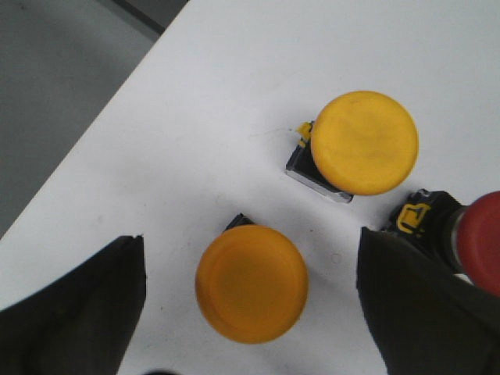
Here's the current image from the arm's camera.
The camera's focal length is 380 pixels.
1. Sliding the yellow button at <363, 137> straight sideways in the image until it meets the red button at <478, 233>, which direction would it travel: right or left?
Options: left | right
right
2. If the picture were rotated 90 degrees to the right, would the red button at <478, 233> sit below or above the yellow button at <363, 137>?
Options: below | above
below
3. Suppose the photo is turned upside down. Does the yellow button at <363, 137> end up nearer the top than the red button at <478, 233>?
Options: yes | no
no
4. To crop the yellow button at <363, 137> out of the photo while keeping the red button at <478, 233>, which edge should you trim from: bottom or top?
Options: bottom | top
top
